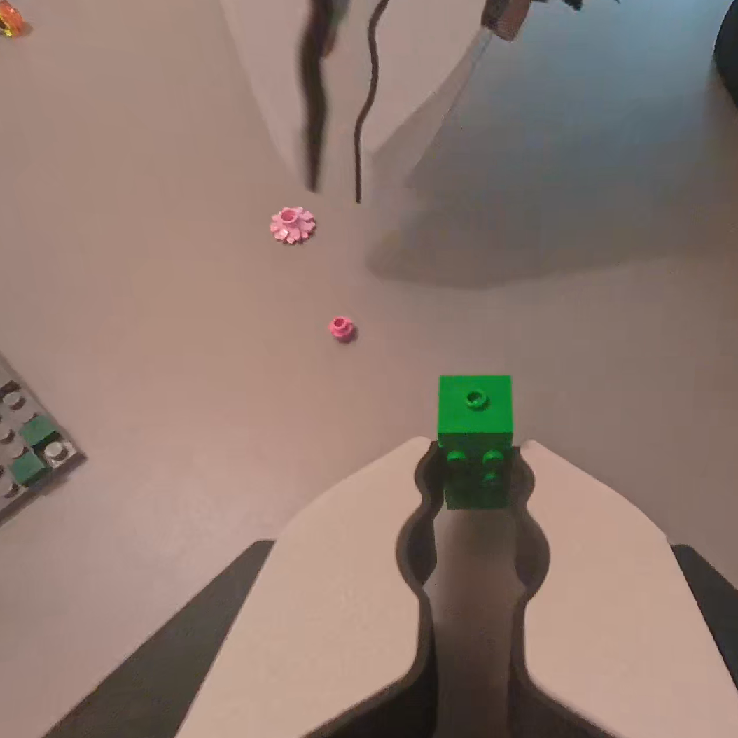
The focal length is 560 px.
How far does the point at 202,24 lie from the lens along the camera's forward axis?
0.955 ft

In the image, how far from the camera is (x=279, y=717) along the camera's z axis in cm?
6.2

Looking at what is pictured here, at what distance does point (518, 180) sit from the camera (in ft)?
0.702

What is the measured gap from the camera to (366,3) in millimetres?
281

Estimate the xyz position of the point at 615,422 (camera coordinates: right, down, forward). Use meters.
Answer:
(0.073, 0.016, 0.157)

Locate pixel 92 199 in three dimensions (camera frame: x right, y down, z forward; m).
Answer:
(-0.095, -0.055, 0.245)

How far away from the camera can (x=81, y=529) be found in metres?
0.173

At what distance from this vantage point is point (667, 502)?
0.141 m

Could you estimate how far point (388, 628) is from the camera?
2.86 inches

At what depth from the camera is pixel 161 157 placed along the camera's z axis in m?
0.251

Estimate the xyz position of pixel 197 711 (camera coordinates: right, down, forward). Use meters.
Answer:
(-0.020, 0.041, 0.064)

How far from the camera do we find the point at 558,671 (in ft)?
0.204
